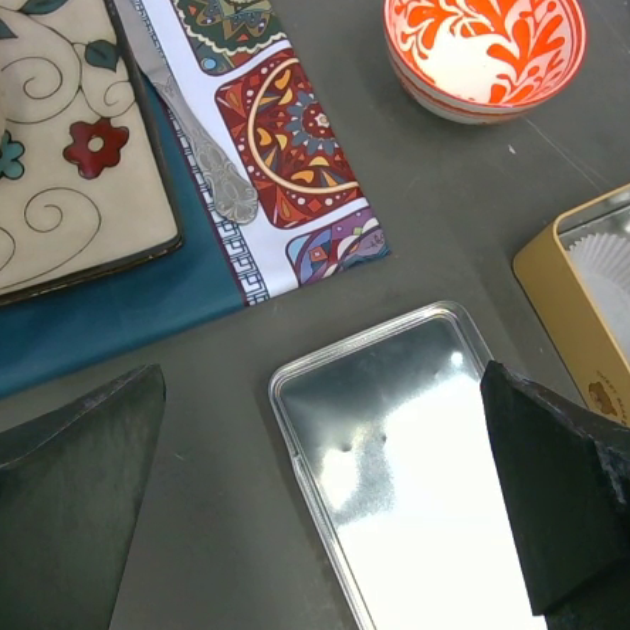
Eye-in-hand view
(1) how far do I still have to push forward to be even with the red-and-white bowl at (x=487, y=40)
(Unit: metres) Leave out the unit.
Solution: 0.274
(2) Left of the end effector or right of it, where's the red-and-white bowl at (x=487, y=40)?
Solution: right
